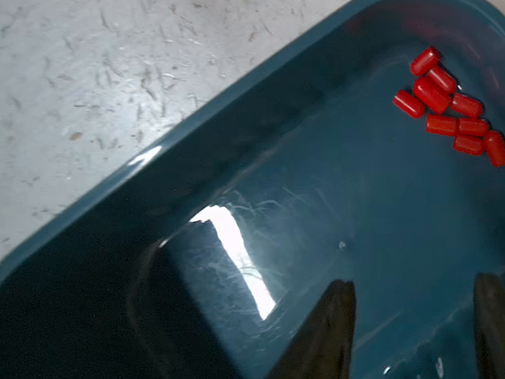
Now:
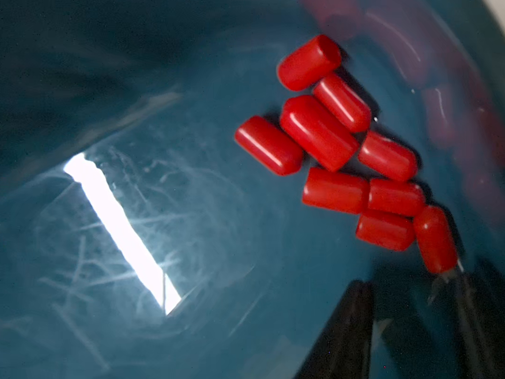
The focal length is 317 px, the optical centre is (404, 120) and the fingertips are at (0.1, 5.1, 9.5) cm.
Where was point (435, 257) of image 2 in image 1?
[497, 158]
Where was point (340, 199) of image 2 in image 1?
[445, 128]
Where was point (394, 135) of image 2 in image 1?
[468, 94]
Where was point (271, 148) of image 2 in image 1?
[409, 104]
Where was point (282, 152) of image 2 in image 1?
[415, 105]
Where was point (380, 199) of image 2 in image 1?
[465, 127]
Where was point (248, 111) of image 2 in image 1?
[392, 88]
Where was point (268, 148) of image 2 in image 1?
[408, 104]
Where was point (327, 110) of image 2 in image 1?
[434, 83]
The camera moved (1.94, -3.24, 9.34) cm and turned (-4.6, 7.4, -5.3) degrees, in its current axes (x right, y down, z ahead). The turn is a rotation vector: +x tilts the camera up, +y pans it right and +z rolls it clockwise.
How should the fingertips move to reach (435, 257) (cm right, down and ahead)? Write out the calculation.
In image 1: (497, 158)
Lens distortion: small
Without the rotation = (497, 158) rotated by (4.6, -7.4, 5.3) degrees = (451, 138)
Shift in y = 138 − 257 = -119 px
Pixels from centre = 138 − 120 = 18 px
Depth = (focal length × move down − pixels from centre × move ahead) ÷ shift = (317 × (-3.24) − 18 × 9.34) ÷ (-119) = (-1027.08 − 168.12) ÷ (-119) = -1195.2 ÷ (-119) = 10.0 cm
Right of the camera ≈ 1.0 cm
Down from the camera ≈ 4.1 cm
Offset = (right, down, depth) − fingertips = (1.0, 4.1, 10.0) − (0.1, 5.1, 9.5) = (0.9, -1.0, 0.5) cm
Would closing now pinch that exact spot? maybe
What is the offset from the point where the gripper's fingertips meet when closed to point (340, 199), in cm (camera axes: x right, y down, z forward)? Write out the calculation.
In image 1: (445, 128)
Lens distortion: small
Without the rotation = (445, 128) rotated by (4.6, -7.4, 5.3) degrees = (404, 104)
Shift in y = 104 − 199 = -95 px
Pixels from centre = 104 − 120 = -16 px
Depth = (focal length × move down − pixels from centre × move ahead) ÷ shift = (317 × (-3.24) − (-16) × 9.34) ÷ (-95) = (-1027.08 − (-149.44)) ÷ (-95) = -877.64 ÷ (-95) = 9.2 cm
Right of the camera ≈ -1.9 cm
Down from the camera ≈ 2.1 cm
Offset = (right, down, depth) − fingertips = (-1.9, 2.1, 9.2) − (0.1, 5.1, 9.5) = (-2.0, -3.0, -0.3) cm
Would closing now pinch that exact spot? no
